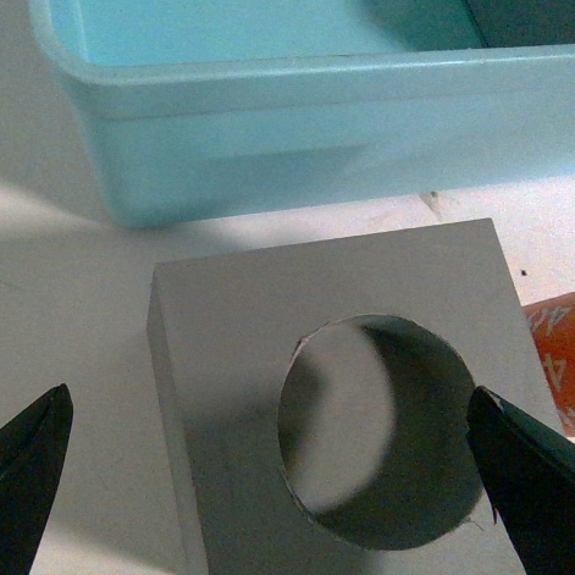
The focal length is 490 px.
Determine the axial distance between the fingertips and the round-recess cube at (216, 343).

7mm

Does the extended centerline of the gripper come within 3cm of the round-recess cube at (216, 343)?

yes

